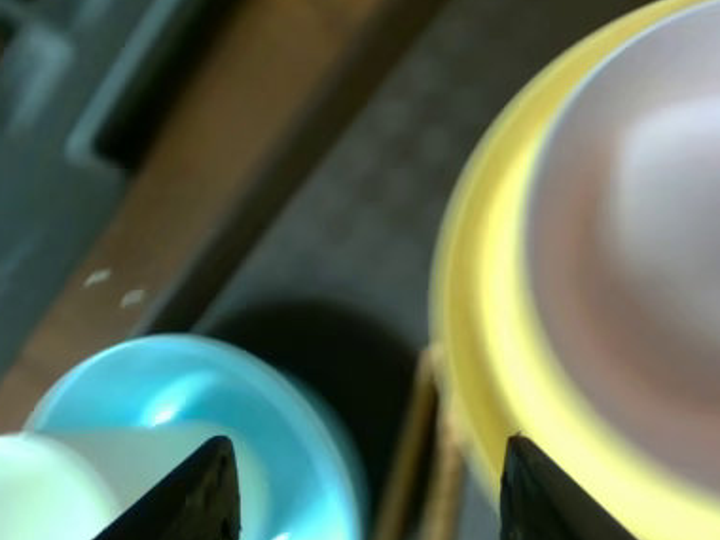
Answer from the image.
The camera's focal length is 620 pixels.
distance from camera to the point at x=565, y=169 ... 19 cm
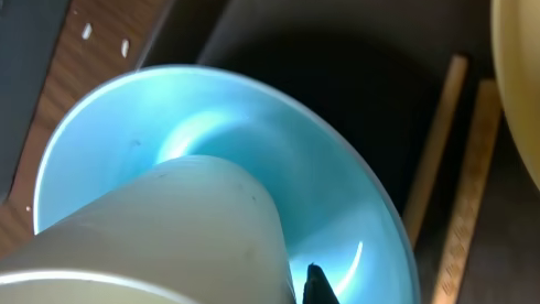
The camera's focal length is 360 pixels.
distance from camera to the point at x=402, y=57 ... 11 cm
